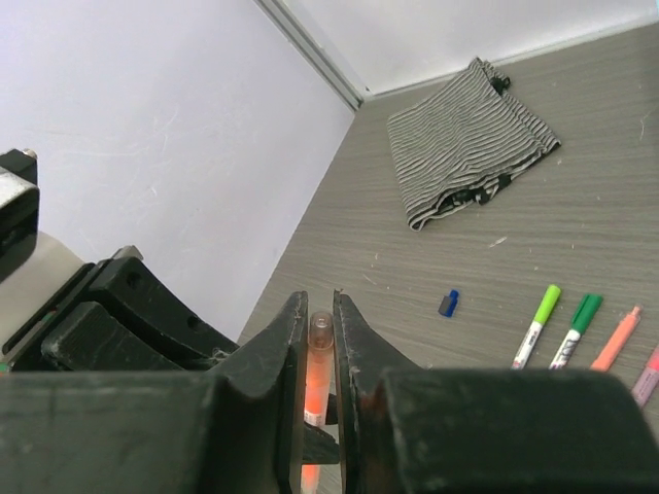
**If the robot collected items in top-down order as shown in the photo, which of the green cap at (552,293) or the pink pen at (649,380) would be collected later?**
The pink pen.

**Which side of the image centre is crowded by the pink pen at (649,380), right or left?**
Right.

